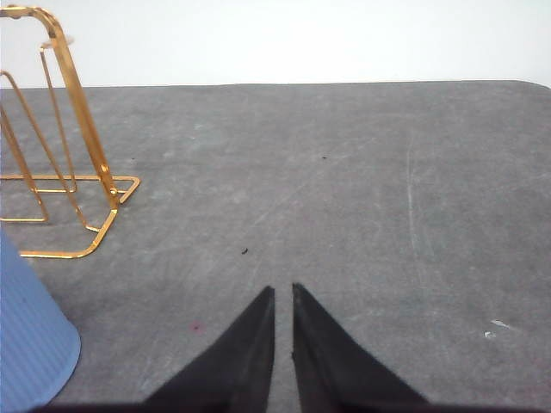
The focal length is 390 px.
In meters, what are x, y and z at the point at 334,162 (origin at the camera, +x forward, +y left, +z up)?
(0.438, -0.058, 0.049)

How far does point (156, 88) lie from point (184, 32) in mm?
107

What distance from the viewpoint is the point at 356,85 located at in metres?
0.665

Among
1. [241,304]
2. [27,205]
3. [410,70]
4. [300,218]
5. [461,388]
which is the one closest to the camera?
[461,388]

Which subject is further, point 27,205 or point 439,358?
point 27,205

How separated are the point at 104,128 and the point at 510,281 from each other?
19.91 inches

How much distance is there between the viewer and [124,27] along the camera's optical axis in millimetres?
649

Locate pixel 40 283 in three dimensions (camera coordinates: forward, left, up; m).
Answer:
(0.222, 0.138, -0.044)

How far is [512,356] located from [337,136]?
0.326 metres

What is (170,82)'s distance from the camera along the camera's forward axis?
2.282ft

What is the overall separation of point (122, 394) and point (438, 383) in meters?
0.175

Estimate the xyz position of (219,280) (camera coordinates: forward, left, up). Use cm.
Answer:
(28.7, 4.6, -5.6)

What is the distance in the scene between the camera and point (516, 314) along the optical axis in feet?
0.835

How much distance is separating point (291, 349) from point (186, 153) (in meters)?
0.298

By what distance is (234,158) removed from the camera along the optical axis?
45.1 centimetres

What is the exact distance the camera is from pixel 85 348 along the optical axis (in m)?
0.242

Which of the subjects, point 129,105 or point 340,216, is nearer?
point 340,216

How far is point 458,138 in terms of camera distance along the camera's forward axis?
1.572 feet

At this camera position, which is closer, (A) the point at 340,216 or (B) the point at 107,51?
(A) the point at 340,216

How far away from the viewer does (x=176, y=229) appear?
341mm

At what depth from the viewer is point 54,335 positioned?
0.721 ft

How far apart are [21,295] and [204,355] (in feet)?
0.545

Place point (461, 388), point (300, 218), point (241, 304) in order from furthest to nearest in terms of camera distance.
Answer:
point (300, 218) → point (241, 304) → point (461, 388)
